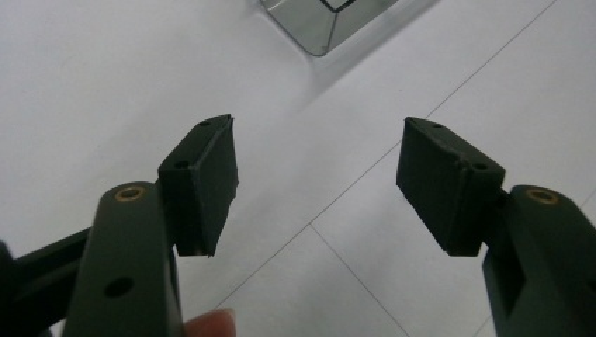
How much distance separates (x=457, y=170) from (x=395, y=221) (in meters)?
0.083

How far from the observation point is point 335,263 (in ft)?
0.493

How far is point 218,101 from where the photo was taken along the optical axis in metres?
0.167

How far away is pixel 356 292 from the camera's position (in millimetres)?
147

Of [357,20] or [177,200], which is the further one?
[357,20]

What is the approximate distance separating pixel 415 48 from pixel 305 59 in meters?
0.067

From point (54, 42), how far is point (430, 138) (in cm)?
20.2

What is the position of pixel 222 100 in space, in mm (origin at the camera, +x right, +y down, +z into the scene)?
(-41, -38, 167)

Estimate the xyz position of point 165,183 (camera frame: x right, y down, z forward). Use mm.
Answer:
(-34, 4, 77)

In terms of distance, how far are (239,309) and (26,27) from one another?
0.194 meters

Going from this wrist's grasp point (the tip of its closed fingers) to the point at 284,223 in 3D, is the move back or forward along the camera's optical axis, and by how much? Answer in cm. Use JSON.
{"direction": "forward", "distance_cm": 4.5}

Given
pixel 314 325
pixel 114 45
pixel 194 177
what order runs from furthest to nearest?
pixel 114 45, pixel 314 325, pixel 194 177

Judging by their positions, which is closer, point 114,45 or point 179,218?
point 179,218

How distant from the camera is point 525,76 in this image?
18.5 cm

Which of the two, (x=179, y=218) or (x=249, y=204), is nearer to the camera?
(x=179, y=218)

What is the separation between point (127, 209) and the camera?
7.0 centimetres

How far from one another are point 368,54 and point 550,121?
0.114 m

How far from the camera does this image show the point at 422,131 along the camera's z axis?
0.099 metres

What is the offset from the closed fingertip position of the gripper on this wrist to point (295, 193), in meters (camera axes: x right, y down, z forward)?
(-0.006, 0.017, 0.049)

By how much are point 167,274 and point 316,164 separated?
4.43 inches

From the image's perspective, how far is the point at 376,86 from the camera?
0.574ft

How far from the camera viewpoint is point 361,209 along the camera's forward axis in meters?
0.157

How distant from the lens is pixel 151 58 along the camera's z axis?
0.171 m

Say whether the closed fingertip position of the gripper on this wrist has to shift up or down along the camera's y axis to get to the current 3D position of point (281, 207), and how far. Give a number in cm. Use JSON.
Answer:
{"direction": "down", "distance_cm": 2.4}

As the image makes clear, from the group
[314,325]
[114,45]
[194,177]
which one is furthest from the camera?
[114,45]

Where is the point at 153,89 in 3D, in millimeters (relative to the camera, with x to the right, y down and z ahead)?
(-79, -44, 166)

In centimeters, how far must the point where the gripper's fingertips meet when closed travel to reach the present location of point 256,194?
5.7
